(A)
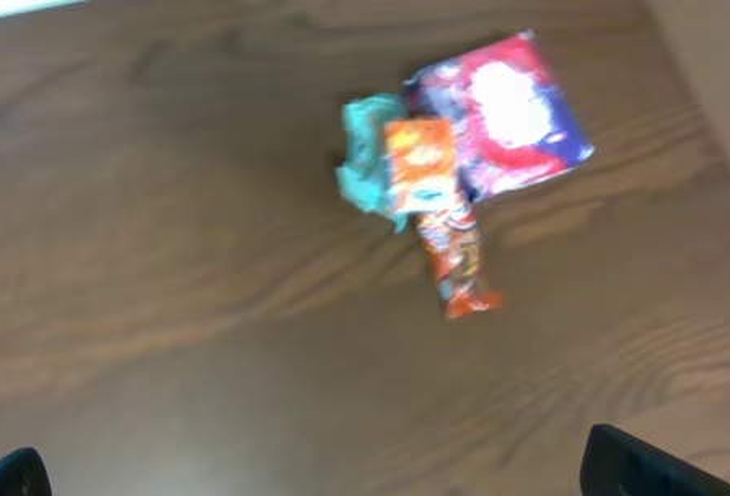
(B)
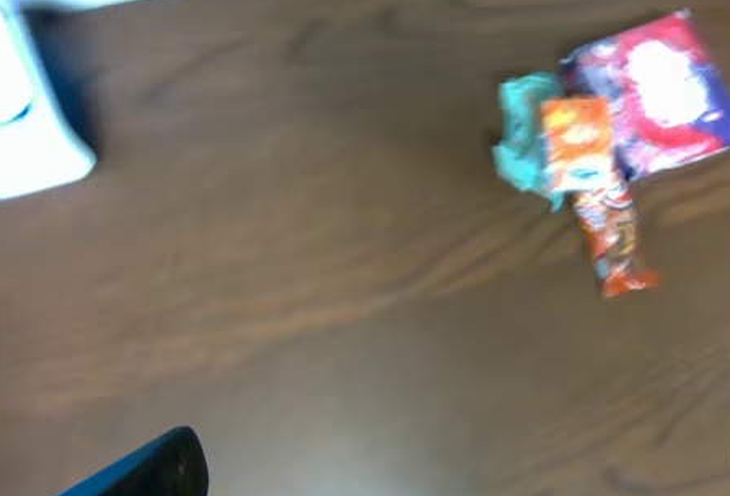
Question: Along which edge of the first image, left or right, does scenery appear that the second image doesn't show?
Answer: Right.

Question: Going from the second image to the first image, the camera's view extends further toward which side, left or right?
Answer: Right.

